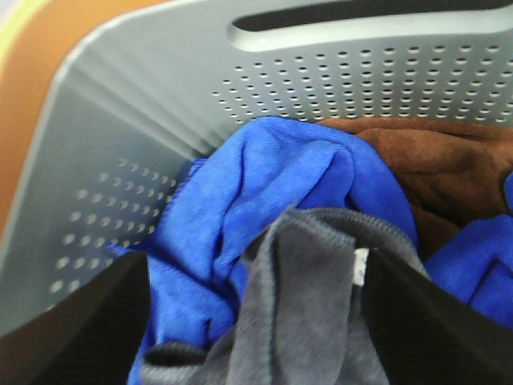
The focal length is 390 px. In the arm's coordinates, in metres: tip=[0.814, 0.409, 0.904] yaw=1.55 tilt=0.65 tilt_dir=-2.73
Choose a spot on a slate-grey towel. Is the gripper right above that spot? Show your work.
Slate-grey towel: at (308, 308)
Spot straight below the gripper: (274, 276)
Gap right in the image ~ 0.010 m
Gap up in the image ~ -0.012 m
Image right, in the arm's axes = (cos(yaw), sin(yaw)) = (cos(1.55), sin(1.55)) = (0.021, 1.000)
Image up, in the arm's axes = (-sin(yaw), cos(yaw)) = (-1.000, 0.021)
Move = gap right * image right + gap up * image up = 0.010 * (0.021, 1.000) + (-0.012) * (-1.000, 0.021) = (0.012, 0.010) m
Goal = tip + move = (0.814, 0.409) + (0.012, 0.010) = (0.826, 0.419) m
Distance to move = sqrt(0.012**2 + 0.010**2) = 0.016 m
Lined up (within 0.02 m)? 0.016 < 0.02, so yes
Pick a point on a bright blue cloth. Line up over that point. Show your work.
Bright blue cloth: at (265, 184)
Spot straight below the gripper: (274, 276)
Gap right in the image ~ -0.021 m
Gap up in the image ~ 0.048 m
Image right, in the arm's axes = (cos(yaw), sin(yaw)) = (cos(1.55), sin(1.55)) = (0.021, 1.000)
Image up, in the arm's axes = (-sin(yaw), cos(yaw)) = (-1.000, 0.021)
Move = gap right * image right + gap up * image up = -0.021 * (0.021, 1.000) + 0.048 * (-1.000, 0.021) = (-0.048, -0.020) m
Goal = tip + move = (0.814, 0.409) + (-0.048, -0.020) = (0.766, 0.389) m
Distance to move = sqrt((-0.048)**2 + (-0.020)**2) = 0.052 m
Already lined up (within 0.02 m)? 0.052 >= 0.02, so no
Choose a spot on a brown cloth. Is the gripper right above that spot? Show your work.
Brown cloth: at (433, 168)
Spot straight below the gripper: (274, 276)
Gap right in the image ~ 0.071 m
Gap up in the image ~ 0.058 m
Image right, in the arm's axes = (cos(yaw), sin(yaw)) = (cos(1.55), sin(1.55)) = (0.021, 1.000)
Image up, in the arm's axes = (-sin(yaw), cos(yaw)) = (-1.000, 0.021)
Move = gap right * image right + gap up * image up = 0.071 * (0.021, 1.000) + 0.058 * (-1.000, 0.021) = (-0.057, 0.072) m
Goal = tip + move = (0.814, 0.409) + (-0.057, 0.072) = (0.757, 0.481) m
Distance to move = sqrt((-0.057)**2 + 0.072**2) = 0.092 m
Lined up (within 0.02 m)? 0.092 >= 0.02, so no
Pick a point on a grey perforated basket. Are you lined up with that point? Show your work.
Grey perforated basket: at (151, 104)
Spot straight below the gripper: (274, 276)
Gap right in the image ~ -0.074 m
Gap up in the image ~ 0.085 m
Image right, in the arm's axes = (cos(yaw), sin(yaw)) = (cos(1.55), sin(1.55)) = (0.021, 1.000)
Image up, in the arm's axes = (-sin(yaw), cos(yaw)) = (-1.000, 0.021)
Move = gap right * image right + gap up * image up = -0.074 * (0.021, 1.000) + 0.085 * (-1.000, 0.021) = (-0.087, -0.072) m
Goal = tip + move = (0.814, 0.409) + (-0.087, -0.072) = (0.727, 0.337) m
Distance to move = sqrt((-0.087)**2 + (-0.072)**2) = 0.113 m
Lined up (within 0.02 m)? 0.113 >= 0.02, so no
